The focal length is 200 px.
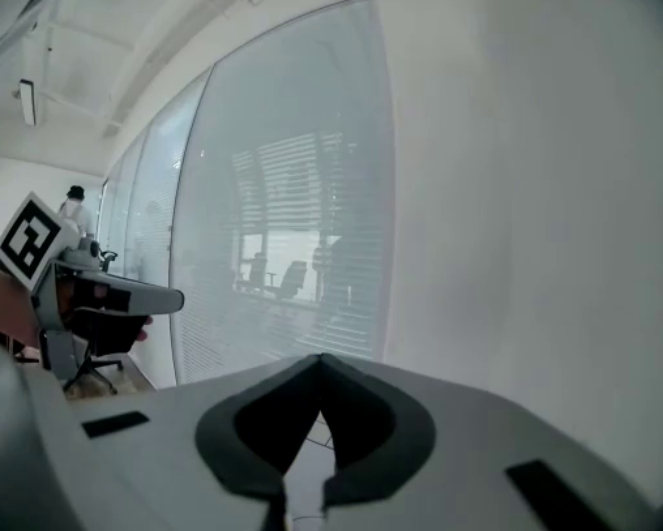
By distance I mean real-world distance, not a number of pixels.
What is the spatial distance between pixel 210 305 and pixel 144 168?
1.48 m

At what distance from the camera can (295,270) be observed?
57.3 cm

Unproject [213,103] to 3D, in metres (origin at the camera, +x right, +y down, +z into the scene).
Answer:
(-0.628, -0.877, 0.768)

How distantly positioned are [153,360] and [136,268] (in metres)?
0.71

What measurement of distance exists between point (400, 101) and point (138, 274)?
1.81 metres

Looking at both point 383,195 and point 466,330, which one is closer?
point 466,330

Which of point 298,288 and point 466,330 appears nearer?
point 466,330

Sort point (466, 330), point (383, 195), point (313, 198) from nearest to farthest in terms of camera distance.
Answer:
point (466, 330) → point (383, 195) → point (313, 198)

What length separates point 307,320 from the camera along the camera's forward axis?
564 mm

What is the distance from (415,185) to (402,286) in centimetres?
24.3

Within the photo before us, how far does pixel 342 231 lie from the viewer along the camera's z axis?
51.8cm

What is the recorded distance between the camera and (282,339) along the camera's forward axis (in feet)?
1.96

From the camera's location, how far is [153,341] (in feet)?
3.25

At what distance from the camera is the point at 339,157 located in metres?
0.51

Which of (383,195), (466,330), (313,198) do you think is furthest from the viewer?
(313,198)

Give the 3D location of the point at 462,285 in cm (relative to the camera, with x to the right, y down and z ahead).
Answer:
(29.3, 4.5, 39.8)

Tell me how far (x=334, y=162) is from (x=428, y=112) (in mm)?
293

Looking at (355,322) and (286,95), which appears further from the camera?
(286,95)

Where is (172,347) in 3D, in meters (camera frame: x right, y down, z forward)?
(-0.891, 0.476, 0.878)

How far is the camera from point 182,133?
878 millimetres

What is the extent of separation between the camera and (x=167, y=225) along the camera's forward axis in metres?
0.88

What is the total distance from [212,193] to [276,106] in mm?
441

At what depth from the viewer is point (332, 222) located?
20.76 inches
